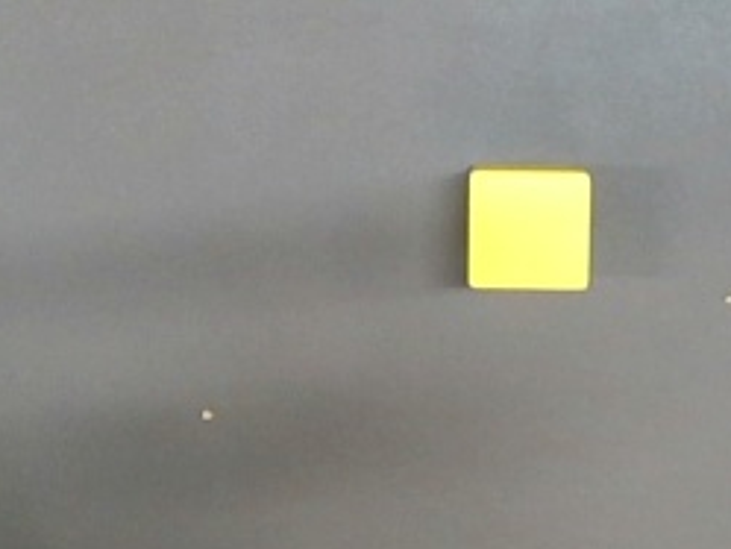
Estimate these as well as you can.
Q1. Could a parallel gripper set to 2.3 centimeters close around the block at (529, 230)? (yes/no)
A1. no

